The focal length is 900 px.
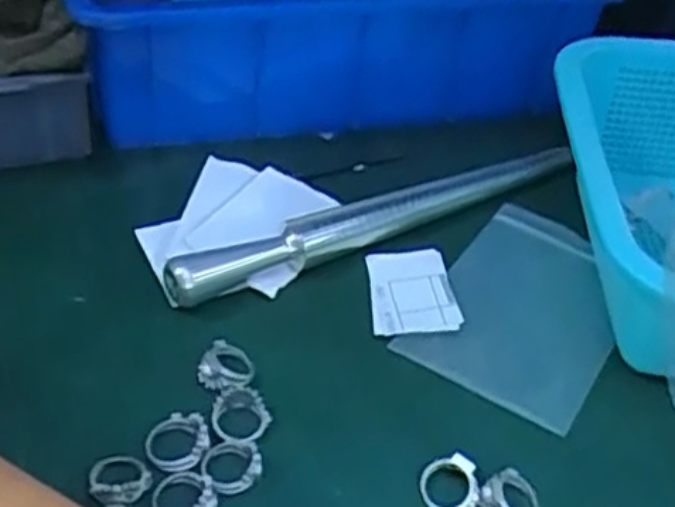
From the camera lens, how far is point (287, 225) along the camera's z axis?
40.7 cm

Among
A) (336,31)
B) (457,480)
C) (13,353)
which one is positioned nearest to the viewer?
(457,480)

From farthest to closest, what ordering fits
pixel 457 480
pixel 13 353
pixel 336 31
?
pixel 336 31
pixel 13 353
pixel 457 480

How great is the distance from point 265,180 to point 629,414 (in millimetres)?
205

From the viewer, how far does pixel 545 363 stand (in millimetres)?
386

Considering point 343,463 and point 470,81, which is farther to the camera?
point 470,81

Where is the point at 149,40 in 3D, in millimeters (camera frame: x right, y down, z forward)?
(-94, -106, 443)

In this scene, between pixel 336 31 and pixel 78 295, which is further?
pixel 336 31

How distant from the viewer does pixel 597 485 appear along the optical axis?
34.1cm

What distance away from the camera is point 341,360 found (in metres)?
0.384

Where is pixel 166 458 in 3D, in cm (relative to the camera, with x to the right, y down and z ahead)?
(-6.4, 7.6, 33.3)

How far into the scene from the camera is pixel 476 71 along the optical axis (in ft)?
1.623

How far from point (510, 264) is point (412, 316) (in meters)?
0.066

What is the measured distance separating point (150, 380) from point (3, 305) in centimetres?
10.5

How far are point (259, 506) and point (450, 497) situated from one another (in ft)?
0.229

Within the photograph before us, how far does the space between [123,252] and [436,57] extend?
0.652 ft

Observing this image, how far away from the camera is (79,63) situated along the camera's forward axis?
17.02 inches

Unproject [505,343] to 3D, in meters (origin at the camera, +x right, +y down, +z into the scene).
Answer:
(0.073, 0.039, 0.392)

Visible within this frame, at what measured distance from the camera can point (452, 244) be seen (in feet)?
1.437

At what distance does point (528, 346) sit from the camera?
0.393 m

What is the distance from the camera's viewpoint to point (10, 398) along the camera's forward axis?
37.5 centimetres

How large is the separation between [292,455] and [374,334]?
0.069 m

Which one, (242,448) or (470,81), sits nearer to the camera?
(242,448)
